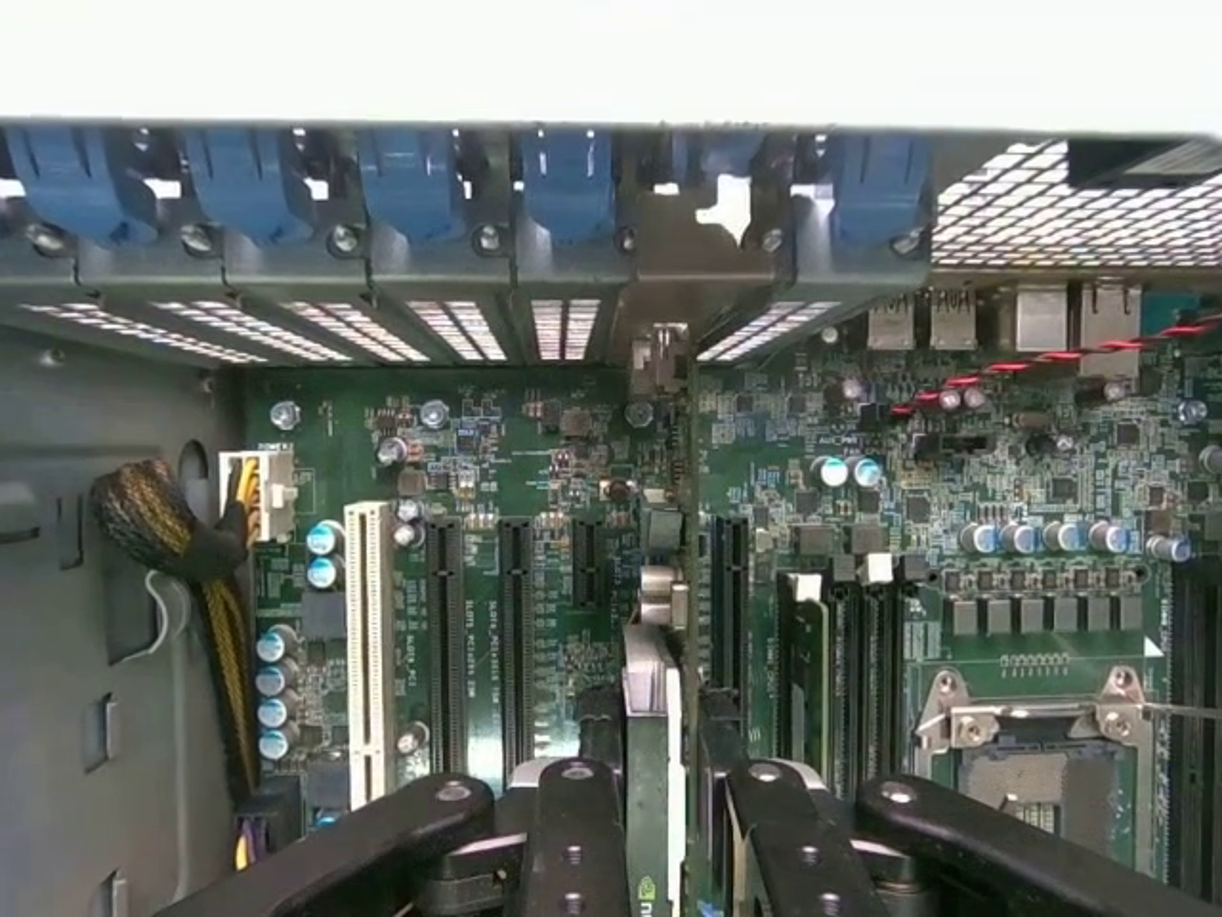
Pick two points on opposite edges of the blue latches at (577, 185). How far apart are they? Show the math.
Physical size ≈ 1.1 cm
Edge pixels: (526, 189), (614, 183)
Apparent size = √((614 - 526)² + (189 - 183)²) = 88 px
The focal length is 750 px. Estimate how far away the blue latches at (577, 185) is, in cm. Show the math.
Depth = focal length · physical size / apparent size = 750 · 1.1 / 88 = 9.4 cm
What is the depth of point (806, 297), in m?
0.121
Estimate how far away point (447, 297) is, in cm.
11.7
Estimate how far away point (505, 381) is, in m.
0.216
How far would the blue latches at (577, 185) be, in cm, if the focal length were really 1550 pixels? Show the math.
Depth = focal length · physical size / apparent size = 1550 · 1.1 / 88 = 19.4 cm
